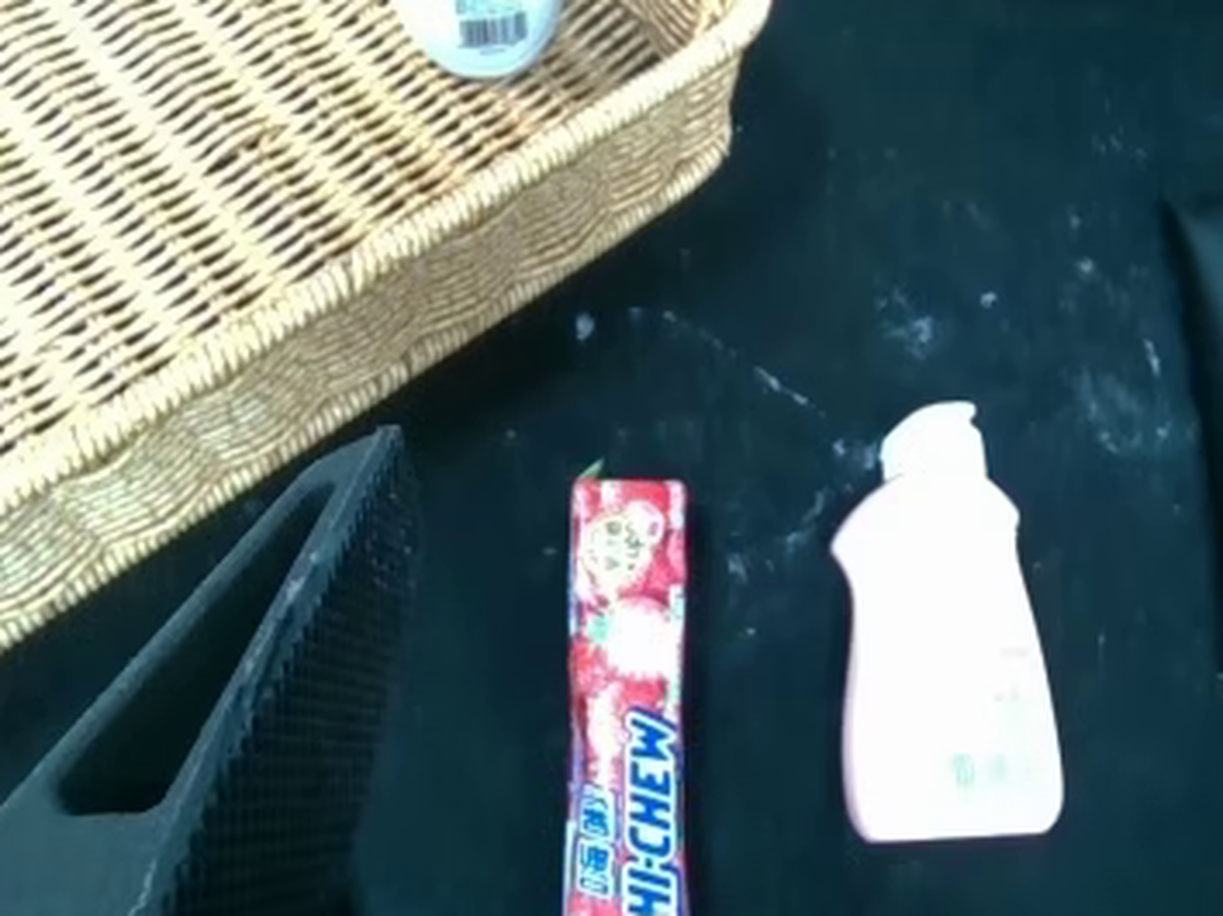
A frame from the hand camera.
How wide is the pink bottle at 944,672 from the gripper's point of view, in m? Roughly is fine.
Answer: 0.05
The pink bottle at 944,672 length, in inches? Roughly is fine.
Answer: 5
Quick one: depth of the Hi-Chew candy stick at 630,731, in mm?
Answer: 274
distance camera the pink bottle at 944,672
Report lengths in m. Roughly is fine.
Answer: 0.28
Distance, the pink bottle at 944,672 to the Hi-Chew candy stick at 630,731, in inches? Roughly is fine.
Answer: 3
